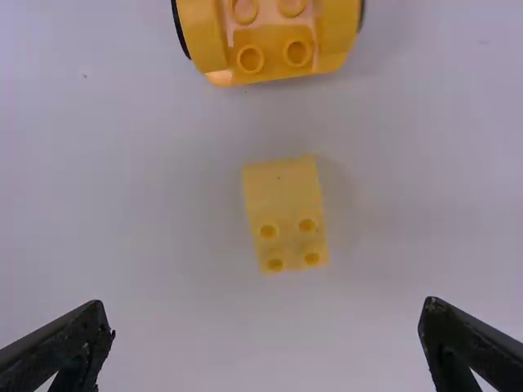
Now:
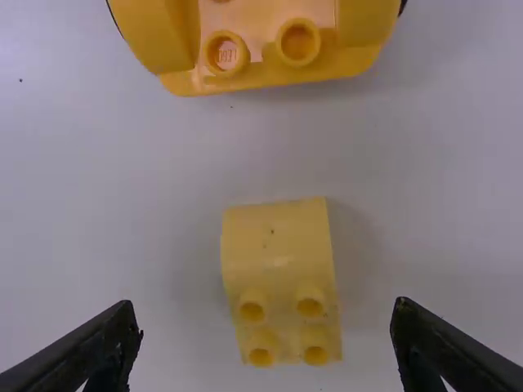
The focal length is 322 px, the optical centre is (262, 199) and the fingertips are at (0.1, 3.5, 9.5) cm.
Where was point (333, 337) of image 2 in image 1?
[323, 245]
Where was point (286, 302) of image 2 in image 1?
[291, 223]
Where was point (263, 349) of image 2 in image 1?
[277, 259]
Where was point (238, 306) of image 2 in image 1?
[258, 229]
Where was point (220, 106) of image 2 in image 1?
[238, 93]
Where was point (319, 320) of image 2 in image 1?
[313, 234]
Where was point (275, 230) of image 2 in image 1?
[281, 177]
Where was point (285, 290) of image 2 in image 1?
[290, 217]
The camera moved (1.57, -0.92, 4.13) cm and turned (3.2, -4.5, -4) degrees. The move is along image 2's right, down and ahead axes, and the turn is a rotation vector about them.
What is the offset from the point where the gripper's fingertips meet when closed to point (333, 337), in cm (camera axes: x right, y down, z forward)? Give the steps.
Match in image 1: (323, 245)
Lens distortion: small
Without the rotation = (323, 245) rotated by (-3.2, 4.5, 4) degrees = (346, 270)
Shift in y = 270 − 337 = -67 px
Pixels from centre = 270 − 199 = 71 px
Depth = (focal length × move down − pixels from centre × move ahead) / shift = (322 × (-0.92) − 71 × 4.13) / (-67) = (-296.24 − 293.23) / (-67) = -589.47 / (-67) = 8.8 cm
Right of the camera = (x − centre x) × depth / focal length = (333 − 262) × 8.8 / 322 = 1.9 cm
Down from the camera = (y − centre y) × depth / focal length = (337 − 199) × 8.8 / 322 = 3.8 cm
Offset = (right, down, depth) − fingertips = (1.9, 3.8, 8.8) − (0.1, 3.5, 9.5) = (1.8, 0.3, -0.7) cm
Between the fingers? yes
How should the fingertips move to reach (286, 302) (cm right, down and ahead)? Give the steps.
Match in image 1: (291, 223)
Lens distortion: small
Without the rotation = (291, 223) rotated by (-3.2, 4.5, 4) degrees = (315, 244)
Shift in y = 244 − 302 = -58 px
Pixels from centre = 244 − 199 = 45 px
Depth = (focal length × move down − pixels from centre × move ahead) / shift = (322 × (-0.92) − 45 × 4.13) / (-58) = (-296.24 − 185.85) / (-58) = -482.09 / (-58) = 8.3 cm
Right of the camera = (x − centre x) × depth / focal length = (286 − 262) × 8.3 / 322 = 0.6 cm
Down from the camera = (y − centre y) × depth / focal length = (302 − 199) × 8.3 / 322 = 2.7 cm
Offset = (right, down, depth) − fingertips = (0.6, 2.7, 8.3) − (0.1, 3.5, 9.5) = (0.5, -0.8, -1.2) cm
Between the fingers? maybe
